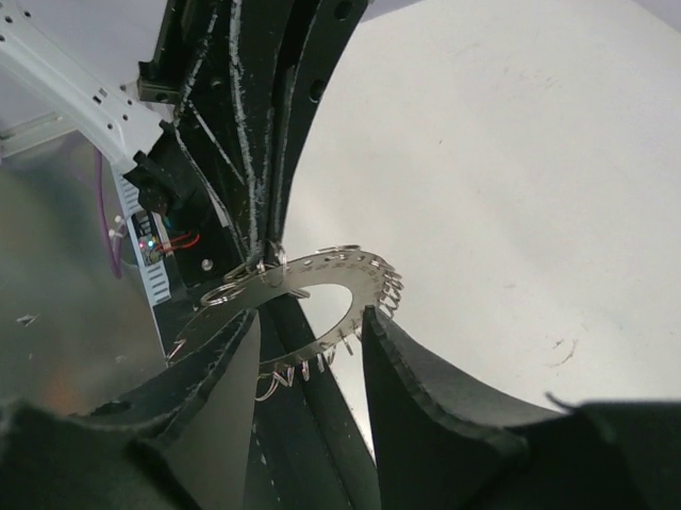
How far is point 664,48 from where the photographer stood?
721 millimetres

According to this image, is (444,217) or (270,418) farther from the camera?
(444,217)

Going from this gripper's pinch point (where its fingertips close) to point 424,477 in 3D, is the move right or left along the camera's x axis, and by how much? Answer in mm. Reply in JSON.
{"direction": "right", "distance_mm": 22}

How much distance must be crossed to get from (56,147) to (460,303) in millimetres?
635

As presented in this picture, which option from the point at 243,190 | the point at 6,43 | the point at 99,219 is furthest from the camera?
the point at 99,219

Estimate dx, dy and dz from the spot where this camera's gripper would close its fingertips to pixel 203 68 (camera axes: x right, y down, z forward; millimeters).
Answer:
(-49, -99, 45)

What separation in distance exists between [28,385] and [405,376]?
22.51 inches

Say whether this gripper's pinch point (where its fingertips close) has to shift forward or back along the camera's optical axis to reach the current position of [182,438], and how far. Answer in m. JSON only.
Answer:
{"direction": "back", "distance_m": 0.090}

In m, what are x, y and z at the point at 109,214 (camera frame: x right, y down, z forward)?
(-0.320, -0.057, 0.616)

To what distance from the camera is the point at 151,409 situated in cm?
6.8

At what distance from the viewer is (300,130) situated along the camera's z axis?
0.20 m

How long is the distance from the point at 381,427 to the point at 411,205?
0.51m

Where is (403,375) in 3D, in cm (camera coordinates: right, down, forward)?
(1.2, 2.3, 8.9)

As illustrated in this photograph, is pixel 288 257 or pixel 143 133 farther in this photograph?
pixel 288 257

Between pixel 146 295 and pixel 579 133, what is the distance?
0.61 m

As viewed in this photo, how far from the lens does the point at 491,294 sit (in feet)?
1.76

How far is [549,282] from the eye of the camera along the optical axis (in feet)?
1.77

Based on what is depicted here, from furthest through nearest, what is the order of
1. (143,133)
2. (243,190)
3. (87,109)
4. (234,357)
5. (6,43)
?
(143,133)
(87,109)
(6,43)
(243,190)
(234,357)

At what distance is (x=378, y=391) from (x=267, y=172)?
11.9 cm

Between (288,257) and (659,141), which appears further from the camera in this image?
(659,141)

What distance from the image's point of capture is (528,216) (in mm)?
586

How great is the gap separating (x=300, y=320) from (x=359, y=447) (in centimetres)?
15.2

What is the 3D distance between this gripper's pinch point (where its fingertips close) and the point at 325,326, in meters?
0.38

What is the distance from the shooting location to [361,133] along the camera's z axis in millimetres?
666

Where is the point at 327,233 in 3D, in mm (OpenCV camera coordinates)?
(-18, -28, 585)

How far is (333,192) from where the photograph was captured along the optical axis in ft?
2.02

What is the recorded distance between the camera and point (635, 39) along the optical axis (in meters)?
0.73
